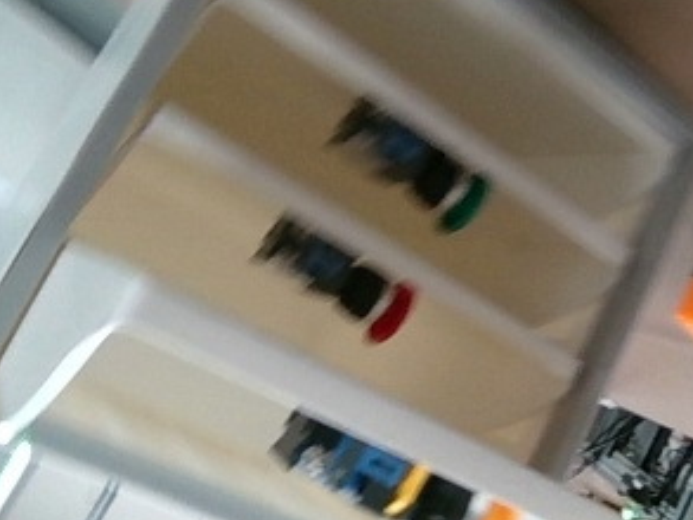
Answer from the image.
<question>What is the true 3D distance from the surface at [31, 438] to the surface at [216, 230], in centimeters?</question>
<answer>Somewhere around 13.0 centimeters.</answer>
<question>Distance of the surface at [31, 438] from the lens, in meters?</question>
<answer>The camera is 0.363 meters from the surface at [31, 438].</answer>
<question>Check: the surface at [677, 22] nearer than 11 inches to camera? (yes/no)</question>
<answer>No.</answer>
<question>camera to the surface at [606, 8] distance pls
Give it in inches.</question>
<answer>Looks like 17.0 inches.</answer>
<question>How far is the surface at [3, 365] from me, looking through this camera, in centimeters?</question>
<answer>36.7 centimeters from the camera.</answer>
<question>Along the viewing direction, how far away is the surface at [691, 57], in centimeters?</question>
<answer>Around 42.9 centimeters.</answer>
